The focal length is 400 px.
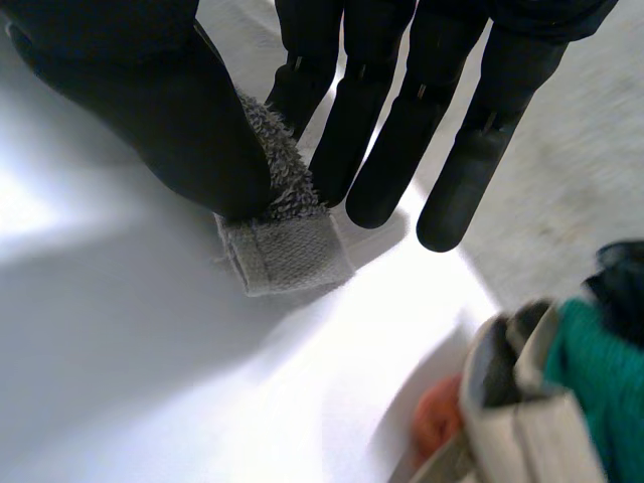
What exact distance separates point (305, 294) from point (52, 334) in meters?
0.138

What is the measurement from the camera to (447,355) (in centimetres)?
34.4

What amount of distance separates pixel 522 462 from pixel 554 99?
1.518 feet

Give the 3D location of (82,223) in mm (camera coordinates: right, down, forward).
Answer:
(-98, -6, 162)

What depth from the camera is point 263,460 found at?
0.166m

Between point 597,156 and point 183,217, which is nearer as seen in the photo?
point 183,217

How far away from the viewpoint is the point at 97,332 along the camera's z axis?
145 millimetres

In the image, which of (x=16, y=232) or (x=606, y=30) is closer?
(x=16, y=232)

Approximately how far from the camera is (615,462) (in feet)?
0.479

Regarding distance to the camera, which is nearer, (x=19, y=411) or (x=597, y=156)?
(x=19, y=411)

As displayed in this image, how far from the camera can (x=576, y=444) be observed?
14.6 centimetres

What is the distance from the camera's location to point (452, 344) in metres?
0.365

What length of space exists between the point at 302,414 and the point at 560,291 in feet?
1.507

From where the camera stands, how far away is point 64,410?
0.126 metres

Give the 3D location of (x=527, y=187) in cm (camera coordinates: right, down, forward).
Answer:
(27.0, -6.5, 50.9)

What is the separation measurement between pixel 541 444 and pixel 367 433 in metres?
0.098

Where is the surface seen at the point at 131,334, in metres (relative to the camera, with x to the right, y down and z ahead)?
(-0.073, 0.038, 0.154)

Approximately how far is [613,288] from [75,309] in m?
0.286

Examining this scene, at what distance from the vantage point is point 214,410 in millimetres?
163

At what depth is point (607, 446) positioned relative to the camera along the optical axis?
150 mm

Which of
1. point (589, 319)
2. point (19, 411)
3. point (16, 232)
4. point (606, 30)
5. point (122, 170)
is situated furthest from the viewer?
point (606, 30)

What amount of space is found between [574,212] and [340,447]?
445mm

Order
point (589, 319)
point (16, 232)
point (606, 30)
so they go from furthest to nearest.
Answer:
point (606, 30) → point (589, 319) → point (16, 232)
